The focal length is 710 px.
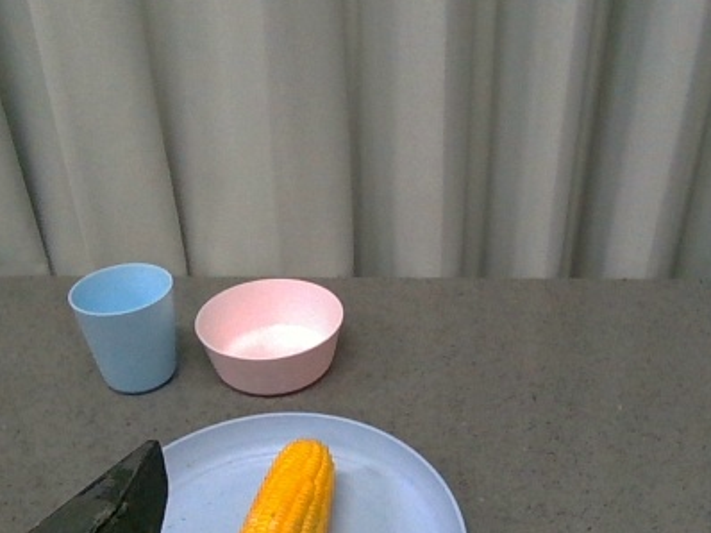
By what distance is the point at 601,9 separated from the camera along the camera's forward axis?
0.615 meters

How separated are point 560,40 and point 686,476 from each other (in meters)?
0.373

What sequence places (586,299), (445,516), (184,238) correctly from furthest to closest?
1. (184,238)
2. (586,299)
3. (445,516)

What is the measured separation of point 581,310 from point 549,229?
0.290ft

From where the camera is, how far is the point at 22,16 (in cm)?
62.9

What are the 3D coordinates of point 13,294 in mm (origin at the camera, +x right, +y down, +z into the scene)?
(-337, 28, 713)

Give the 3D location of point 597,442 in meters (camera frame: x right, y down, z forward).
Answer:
(0.173, 0.126, 0.495)

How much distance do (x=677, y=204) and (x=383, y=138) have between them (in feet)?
0.969

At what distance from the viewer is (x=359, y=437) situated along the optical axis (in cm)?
47.7

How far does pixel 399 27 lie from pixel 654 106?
0.242 m

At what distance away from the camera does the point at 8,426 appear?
0.537 meters

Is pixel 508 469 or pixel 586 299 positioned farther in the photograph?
pixel 586 299

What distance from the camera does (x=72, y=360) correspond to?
609 millimetres

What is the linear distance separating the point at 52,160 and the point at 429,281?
0.381 metres

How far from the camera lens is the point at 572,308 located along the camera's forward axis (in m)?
0.663

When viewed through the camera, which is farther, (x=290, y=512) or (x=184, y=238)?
(x=184, y=238)

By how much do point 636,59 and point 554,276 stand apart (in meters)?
0.221

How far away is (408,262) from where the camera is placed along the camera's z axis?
0.728 m

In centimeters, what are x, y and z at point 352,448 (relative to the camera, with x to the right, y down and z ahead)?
(-0.2, 12.3, 47.6)

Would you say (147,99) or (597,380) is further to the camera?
(147,99)

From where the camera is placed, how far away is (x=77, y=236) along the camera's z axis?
2.388ft

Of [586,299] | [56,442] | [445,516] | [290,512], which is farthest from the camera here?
[586,299]

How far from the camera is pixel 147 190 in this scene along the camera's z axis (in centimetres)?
68.5
